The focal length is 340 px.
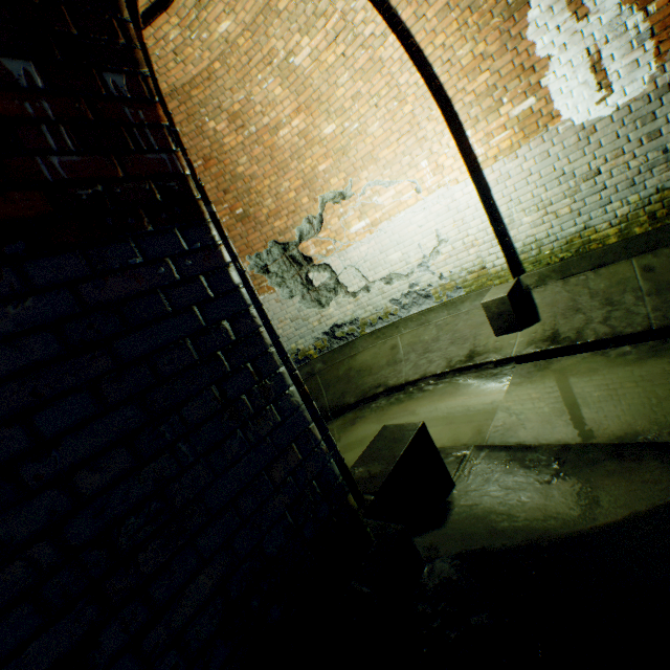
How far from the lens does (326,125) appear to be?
5.02 m

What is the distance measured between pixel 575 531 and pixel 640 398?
1590 mm

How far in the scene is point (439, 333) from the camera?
17.9ft

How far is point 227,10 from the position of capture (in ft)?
11.1

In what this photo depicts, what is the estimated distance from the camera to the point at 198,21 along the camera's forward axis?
3.33m

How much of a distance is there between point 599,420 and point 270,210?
541 centimetres

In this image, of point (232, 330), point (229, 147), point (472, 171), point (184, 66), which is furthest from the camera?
point (229, 147)

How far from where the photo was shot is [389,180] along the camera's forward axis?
5.29 meters

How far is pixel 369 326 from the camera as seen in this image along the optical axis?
6.32 metres

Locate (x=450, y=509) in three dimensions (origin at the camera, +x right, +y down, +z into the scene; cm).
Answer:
(73, 111, 212)

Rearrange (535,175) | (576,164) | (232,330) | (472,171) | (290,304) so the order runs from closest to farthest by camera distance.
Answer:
(232,330) → (576,164) → (535,175) → (472,171) → (290,304)

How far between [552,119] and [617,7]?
3.23 ft

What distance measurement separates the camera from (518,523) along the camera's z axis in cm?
178

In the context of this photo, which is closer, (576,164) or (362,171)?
(576,164)

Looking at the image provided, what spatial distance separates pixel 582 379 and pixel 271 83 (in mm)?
5109

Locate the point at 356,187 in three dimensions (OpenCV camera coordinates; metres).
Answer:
(0.36, -2.43, 5.54)

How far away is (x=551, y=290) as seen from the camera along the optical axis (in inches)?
177

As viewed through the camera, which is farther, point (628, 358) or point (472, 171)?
point (472, 171)

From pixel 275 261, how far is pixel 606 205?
489 cm

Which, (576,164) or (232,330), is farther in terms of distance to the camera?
(576,164)

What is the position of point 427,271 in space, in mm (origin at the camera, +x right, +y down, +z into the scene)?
(1550, -1060, 5605)

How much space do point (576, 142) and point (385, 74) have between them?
2517 millimetres

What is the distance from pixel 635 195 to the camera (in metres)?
3.87
